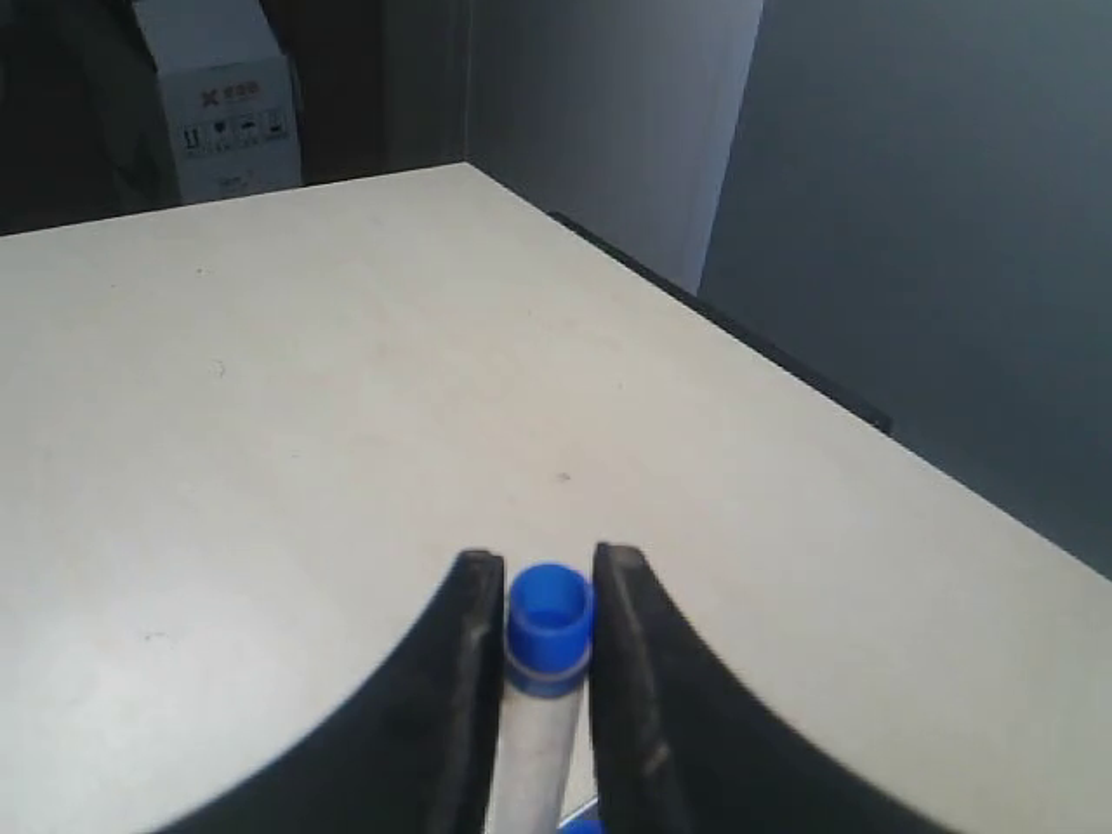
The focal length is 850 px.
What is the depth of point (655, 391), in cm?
53.3
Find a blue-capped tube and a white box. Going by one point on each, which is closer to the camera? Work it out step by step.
Blue-capped tube: at (548, 629), depth ≈ 11.5 cm
White box: at (218, 105), depth ≈ 128.2 cm
Comparison: 11.5 < 128.2
Closer: blue-capped tube
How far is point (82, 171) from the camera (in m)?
1.52
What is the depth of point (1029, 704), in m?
0.37
